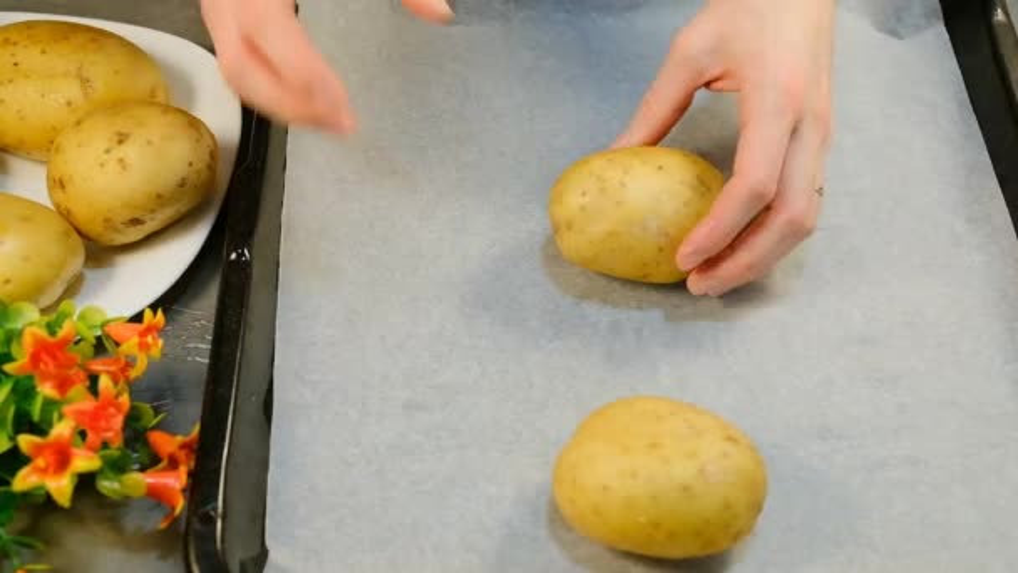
The real-world width of the raw potato at (x=660, y=480) is close to 0.067 m.
The orange artificial flower at (x=54, y=463) measures 0.036 m across.
